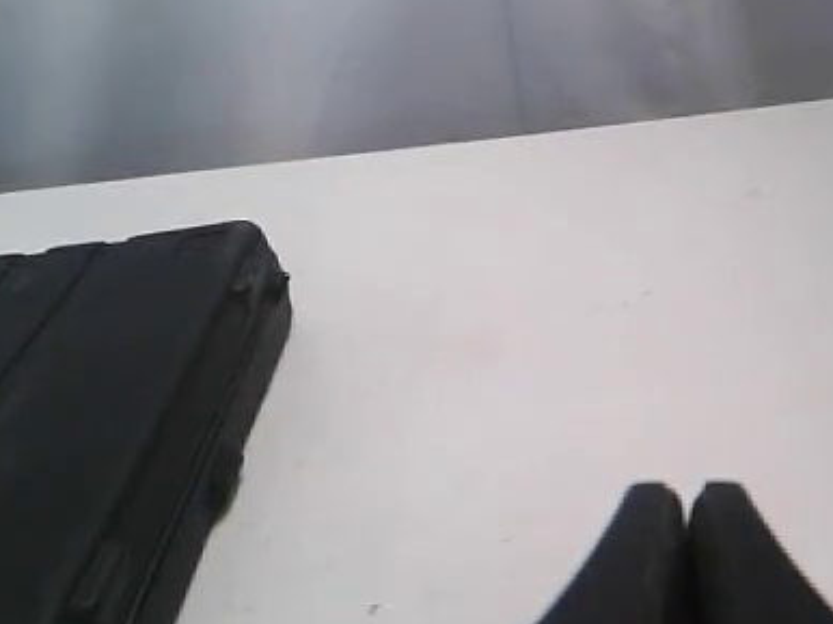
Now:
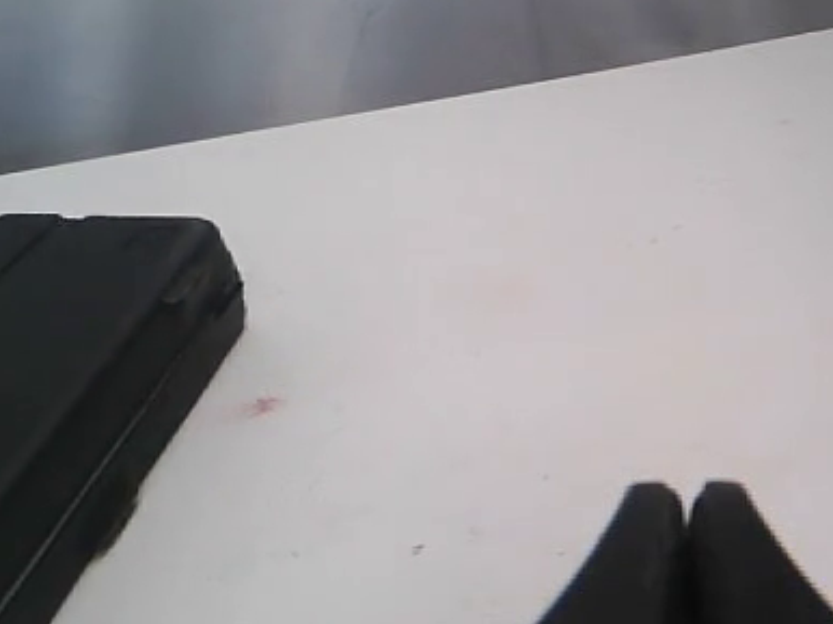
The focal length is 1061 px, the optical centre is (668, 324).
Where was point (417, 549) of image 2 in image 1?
[374, 615]
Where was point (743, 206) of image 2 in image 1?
[715, 276]
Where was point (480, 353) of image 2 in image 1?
[447, 412]
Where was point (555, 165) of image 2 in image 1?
[530, 223]
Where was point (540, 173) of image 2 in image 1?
[515, 231]
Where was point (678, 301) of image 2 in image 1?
[648, 370]
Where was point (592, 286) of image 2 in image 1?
[562, 349]
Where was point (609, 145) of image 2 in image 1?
[585, 207]
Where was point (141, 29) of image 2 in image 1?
[117, 59]
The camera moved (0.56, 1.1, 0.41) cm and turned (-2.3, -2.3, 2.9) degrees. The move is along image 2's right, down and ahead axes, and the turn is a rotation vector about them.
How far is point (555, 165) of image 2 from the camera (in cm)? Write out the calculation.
Match in image 1: (530, 223)
Lens distortion: small
With the camera's turn undone = (530, 223) rotated by (2.3, 2.3, -2.9) degrees = (567, 186)
Parallax in y = 186 - 165 = 21 px
Pixels from centre = 186 - 324 = -138 px
Depth = (focal length · move down - pixels from centre · move ahead) / parallax = (1061 · 1.1 - (-138) · 0.41) / 21 = (1167.1 - (-56.58)) / 21 = 1223.68 / 21 = 58.3 cm
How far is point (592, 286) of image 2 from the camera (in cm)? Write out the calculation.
Match in image 1: (562, 349)
Lens distortion: small
With the camera's turn undone = (562, 349) rotated by (2.3, 2.3, -2.9) degrees = (605, 311)
Parallax in y = 311 - 286 = 25 px
Pixels from centre = 311 - 324 = -13 px
Depth = (focal length · move down - pixels from centre · move ahead) / parallax = (1061 · 1.1 - (-13) · 0.41) / 25 = (1167.1 - (-5.33)) / 25 = 1172.43 / 25 = 46.9 cm
